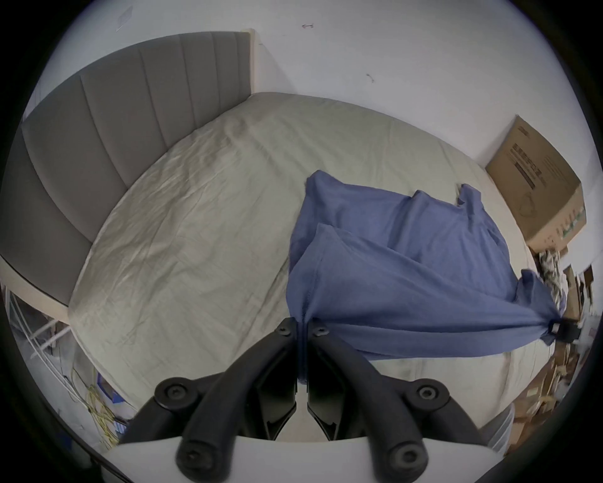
Compute the depth of point 169,250 in camera coordinates. Tell me briefly. 0.222 metres from the camera.
Compute the depth of point 202,307 in camera coordinates. Tell me briefly. 0.190 metres from the camera.
Compute the depth of point 180,173 in camera coordinates. Tell me briefly. 0.312 metres from the camera.
Compute the depth of point 384,121 in camera coordinates. Tell me briefly. 0.603 metres from the camera.
Compute the depth of point 264,159 in camera coordinates. Tell me briefly. 0.345 metres from the camera.
Compute the depth of point 223,128 in camera coordinates. Tell me briefly. 0.431 metres from the camera.
